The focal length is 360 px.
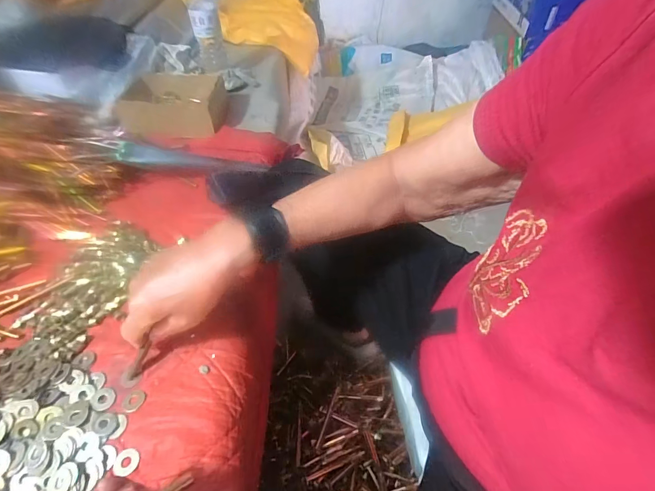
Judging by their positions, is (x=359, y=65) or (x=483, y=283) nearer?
(x=483, y=283)

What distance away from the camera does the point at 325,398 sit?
670 millimetres

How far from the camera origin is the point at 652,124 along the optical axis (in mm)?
195

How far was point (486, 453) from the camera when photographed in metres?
0.294

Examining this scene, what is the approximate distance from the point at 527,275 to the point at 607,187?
2.82 inches

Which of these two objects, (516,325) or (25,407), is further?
(25,407)

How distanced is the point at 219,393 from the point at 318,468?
0.283 meters

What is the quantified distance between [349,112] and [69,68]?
1.063 metres

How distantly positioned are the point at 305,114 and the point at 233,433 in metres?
1.143

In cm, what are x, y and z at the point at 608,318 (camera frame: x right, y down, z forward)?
(15.7, 4.1, 20.1)

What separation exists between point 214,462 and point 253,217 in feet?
0.735

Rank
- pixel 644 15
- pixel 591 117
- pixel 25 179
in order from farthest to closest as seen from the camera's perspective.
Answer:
pixel 25 179 > pixel 591 117 > pixel 644 15

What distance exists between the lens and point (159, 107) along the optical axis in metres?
0.698

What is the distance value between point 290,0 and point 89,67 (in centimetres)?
78.4

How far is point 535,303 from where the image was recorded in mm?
245

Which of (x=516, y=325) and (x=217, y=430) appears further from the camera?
(x=217, y=430)

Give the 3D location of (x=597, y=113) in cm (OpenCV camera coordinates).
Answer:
(15.5, -7.6, 20.7)

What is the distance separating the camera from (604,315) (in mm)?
203

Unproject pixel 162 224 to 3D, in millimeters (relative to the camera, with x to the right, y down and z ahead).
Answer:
(-247, -32, 538)

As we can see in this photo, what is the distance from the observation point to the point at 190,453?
1.055 feet

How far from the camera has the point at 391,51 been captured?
1.686 m

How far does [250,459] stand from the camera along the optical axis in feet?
1.143

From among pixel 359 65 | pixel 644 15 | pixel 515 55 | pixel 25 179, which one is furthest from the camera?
pixel 359 65
